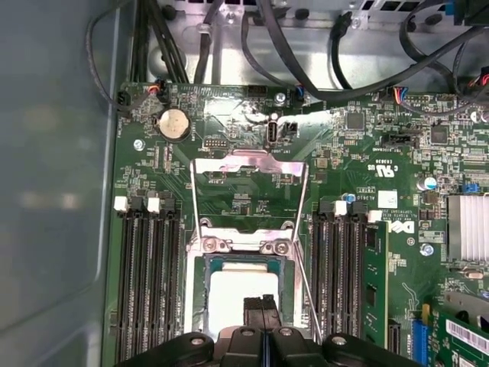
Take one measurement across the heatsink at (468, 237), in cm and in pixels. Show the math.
Physical span: about 4.1 cm
Edges: (468, 196), (468, 261)
Span in pixels = 261 - 196 = 65 px
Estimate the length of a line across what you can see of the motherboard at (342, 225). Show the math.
Physical span: about 23.9 cm
Edges: (111, 224), (483, 226)
Span in pixels = sqrt((483 - 111)^2 + (226 - 224)^2) = 372 px
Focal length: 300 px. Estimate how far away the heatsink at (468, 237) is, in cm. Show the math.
Depth = focal length * physical span / span in pixels = 300 * 4.1 / 65 = 18.9 cm
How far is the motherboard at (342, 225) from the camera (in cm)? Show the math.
Depth = focal length * physical span / span in pixels = 300 * 23.9 / 372 = 19.3 cm
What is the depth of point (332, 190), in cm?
20.3
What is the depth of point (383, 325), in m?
0.166
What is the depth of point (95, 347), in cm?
19.1
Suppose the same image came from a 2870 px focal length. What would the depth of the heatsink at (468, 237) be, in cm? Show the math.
Depth = focal length * physical span / span in pixels = 2870 * 4.1 / 65 = 181.0 cm
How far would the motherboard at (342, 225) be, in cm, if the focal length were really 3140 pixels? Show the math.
Depth = focal length * physical span / span in pixels = 3140 * 23.9 / 372 = 201.7 cm
